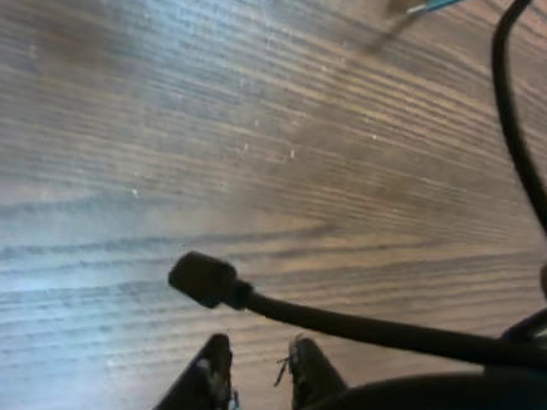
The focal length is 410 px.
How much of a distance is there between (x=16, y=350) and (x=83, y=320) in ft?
0.094

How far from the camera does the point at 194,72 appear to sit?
155mm

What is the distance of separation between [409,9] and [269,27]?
66 millimetres

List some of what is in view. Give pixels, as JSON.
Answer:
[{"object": "blocky black plug", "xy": [203, 281]}]

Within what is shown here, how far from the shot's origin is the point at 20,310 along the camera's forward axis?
0.161m

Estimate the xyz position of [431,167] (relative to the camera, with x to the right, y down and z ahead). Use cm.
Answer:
(8.3, -1.9, 21.5)

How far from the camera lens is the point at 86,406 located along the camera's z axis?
0.616ft

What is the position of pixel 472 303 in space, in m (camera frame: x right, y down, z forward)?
(0.131, 0.065, 0.269)

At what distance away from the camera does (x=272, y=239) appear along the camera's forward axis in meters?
0.194

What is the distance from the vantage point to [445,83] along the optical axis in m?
0.200

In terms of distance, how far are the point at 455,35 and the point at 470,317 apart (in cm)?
18.1

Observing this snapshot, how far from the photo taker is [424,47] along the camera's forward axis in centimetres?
18.8

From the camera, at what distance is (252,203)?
18.3cm

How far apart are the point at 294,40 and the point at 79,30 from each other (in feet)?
0.260

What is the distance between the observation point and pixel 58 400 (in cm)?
18.1

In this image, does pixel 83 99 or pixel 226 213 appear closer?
pixel 83 99

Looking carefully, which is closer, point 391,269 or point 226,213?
point 226,213

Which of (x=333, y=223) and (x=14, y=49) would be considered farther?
(x=333, y=223)
